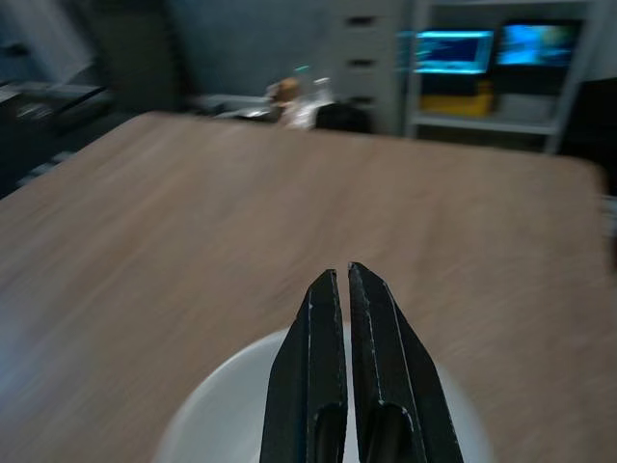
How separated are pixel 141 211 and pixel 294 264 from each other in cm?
20.4

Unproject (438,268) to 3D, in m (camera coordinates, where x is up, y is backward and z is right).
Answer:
(-0.032, -0.329, 0.103)

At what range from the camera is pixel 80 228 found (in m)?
0.42

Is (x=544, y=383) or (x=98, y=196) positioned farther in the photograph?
(x=98, y=196)

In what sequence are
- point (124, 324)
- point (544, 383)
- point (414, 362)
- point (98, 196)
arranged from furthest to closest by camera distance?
point (98, 196) > point (124, 324) > point (544, 383) > point (414, 362)

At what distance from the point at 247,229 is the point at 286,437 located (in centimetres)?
34.3

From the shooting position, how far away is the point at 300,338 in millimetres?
81

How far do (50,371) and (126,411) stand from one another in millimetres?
76

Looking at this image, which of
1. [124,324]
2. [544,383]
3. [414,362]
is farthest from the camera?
[124,324]

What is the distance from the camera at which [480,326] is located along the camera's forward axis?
28.3cm

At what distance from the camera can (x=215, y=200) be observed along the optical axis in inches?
17.55

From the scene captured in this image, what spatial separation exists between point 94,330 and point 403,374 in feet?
1.05

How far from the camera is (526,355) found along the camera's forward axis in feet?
0.86

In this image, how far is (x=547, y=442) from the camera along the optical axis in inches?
8.75

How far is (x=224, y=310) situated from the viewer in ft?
1.06

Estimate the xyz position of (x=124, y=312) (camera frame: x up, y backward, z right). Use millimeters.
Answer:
(-69, -332, -158)

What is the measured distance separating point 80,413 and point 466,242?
1.057 feet

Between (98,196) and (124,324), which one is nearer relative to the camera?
(124,324)

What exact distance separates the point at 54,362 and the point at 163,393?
97 millimetres

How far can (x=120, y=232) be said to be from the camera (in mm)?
414

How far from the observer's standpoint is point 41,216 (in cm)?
45.2

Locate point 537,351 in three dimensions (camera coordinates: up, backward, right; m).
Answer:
(-0.081, -0.262, 0.148)

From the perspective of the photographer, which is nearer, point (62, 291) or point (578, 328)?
point (578, 328)
